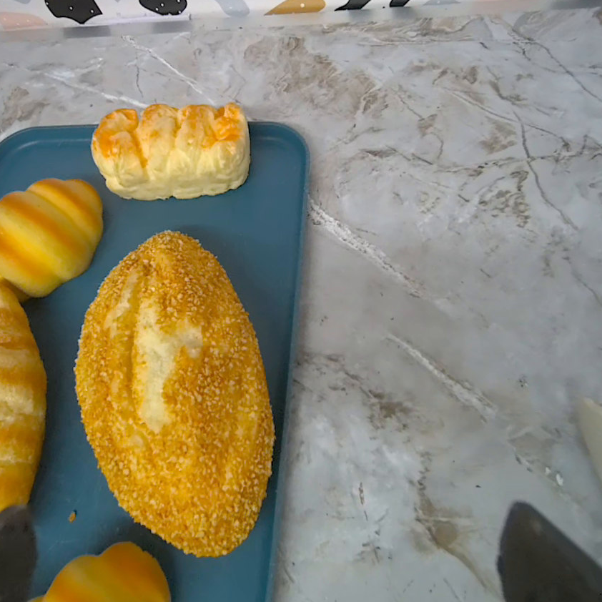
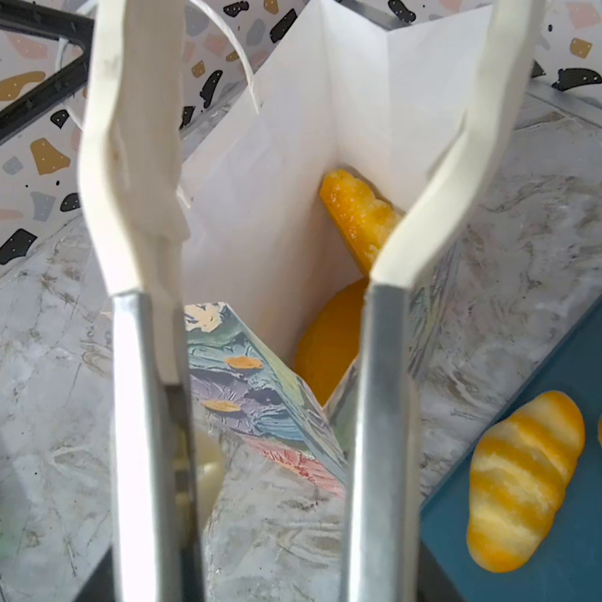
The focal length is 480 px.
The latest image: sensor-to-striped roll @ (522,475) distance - 33.5 cm
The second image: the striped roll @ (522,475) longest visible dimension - 12.8 cm
